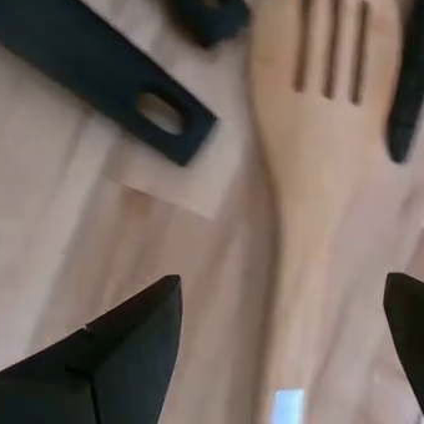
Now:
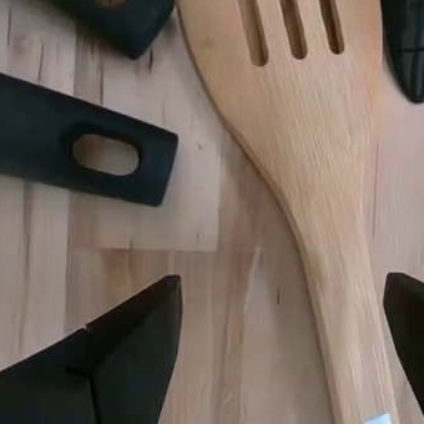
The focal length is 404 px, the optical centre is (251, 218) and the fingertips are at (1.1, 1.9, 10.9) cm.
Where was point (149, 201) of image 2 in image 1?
[178, 160]
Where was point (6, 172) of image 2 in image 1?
[83, 96]
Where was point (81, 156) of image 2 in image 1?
[141, 106]
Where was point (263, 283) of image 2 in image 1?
[239, 257]
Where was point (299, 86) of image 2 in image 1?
[320, 119]
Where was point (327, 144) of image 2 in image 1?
[326, 169]
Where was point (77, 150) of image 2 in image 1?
[139, 100]
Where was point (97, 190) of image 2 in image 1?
[144, 136]
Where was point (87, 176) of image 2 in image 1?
[142, 123]
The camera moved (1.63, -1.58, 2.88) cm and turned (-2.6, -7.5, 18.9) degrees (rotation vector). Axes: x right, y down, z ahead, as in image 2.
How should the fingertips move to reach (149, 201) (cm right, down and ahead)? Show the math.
Same point in image 1: (178, 160)
Lens distortion: small
Without the rotation = (178, 160) rotated by (2.6, 7.5, -18.9) degrees = (213, 161)
Disparity in x = 213 - 149 = 64 px
Pixels from centre = 213 - 251 = -38 px
Depth = (focal length * move right - pixels from centre * move ahead) / disparity = (404 * 1.63 - (-38) * 2.88) / 64 = (658.52 - (-109.44)) / 64 = 767.96 / 64 = 12.0 cm
Right of the camera = (x - centre x) * depth / focal length = (149 - 251) * 12.0 / 404 = -3.0 cm
Down from the camera = (y - centre y) * depth / focal length = (201 - 218) * 12.0 / 404 = -0.5 cm
Offset = (right, down, depth) - fingertips = (-3.0, -0.5, 12.0) - (1.1, 1.9, 10.9) = (-4.1, -2.4, 1.1) cm
If I closed now, would that point be between the fingertips? no
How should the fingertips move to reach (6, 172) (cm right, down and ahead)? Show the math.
Same point in image 1: (83, 96)
Lens distortion: small
Without the rotation = (83, 96) rotated by (2.6, 7.5, -18.9) degrees = (108, 133)
Disparity in x = 108 - 6 = 102 px
Pixels from centre = 108 - 251 = -143 px
Depth = (focal length * move right - pixels from centre * move ahead) / disparity = (404 * 1.63 - (-143) * 2.88) / 102 = (658.52 - (-411.84)) / 102 = 1070.36 / 102 = 10.5 cm
Right of the camera = (x - centre x) * depth / focal length = (6 - 251) * 10.5 / 404 = -6.4 cm
Down from the camera = (y - centre y) * depth / focal length = (172 - 218) * 10.5 / 404 = -1.2 cm
Offset = (right, down, depth) - fingertips = (-6.4, -1.2, 10.5) - (1.1, 1.9, 10.9) = (-7.5, -3.1, -0.4) cm
If I closed now, would that point be between the fingertips? no
